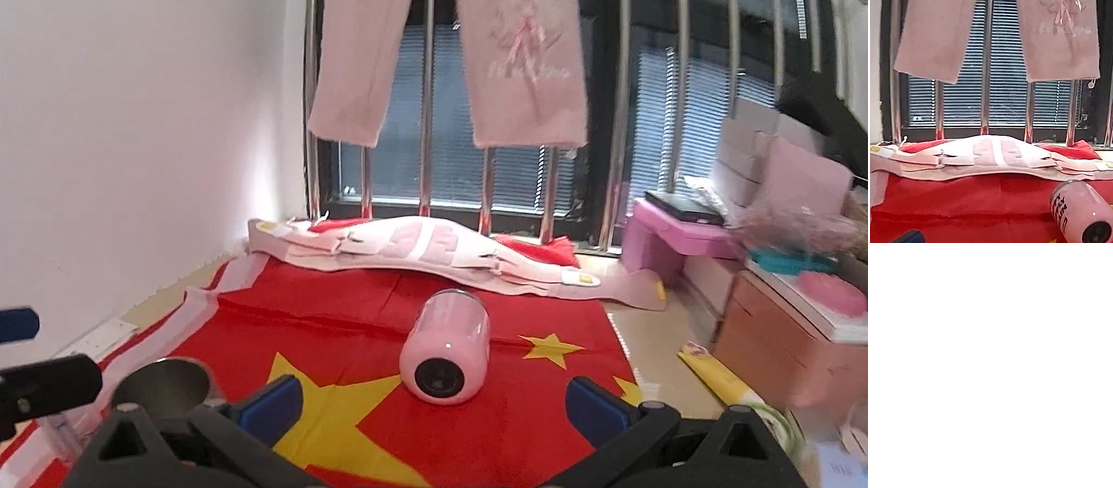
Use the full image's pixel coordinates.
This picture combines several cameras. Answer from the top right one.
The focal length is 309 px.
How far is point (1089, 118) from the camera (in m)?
1.032
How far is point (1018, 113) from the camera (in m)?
0.953
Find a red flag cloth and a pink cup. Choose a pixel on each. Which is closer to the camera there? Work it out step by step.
Red flag cloth: pixel (985, 211), depth ~ 52.6 cm
Pink cup: pixel (1083, 221), depth ~ 41.3 cm
Compare the depths: 41.3 < 52.6
Closer to the camera: pink cup
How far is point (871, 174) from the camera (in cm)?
60.4
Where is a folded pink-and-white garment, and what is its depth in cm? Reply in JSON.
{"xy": [993, 157], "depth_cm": 74.8}
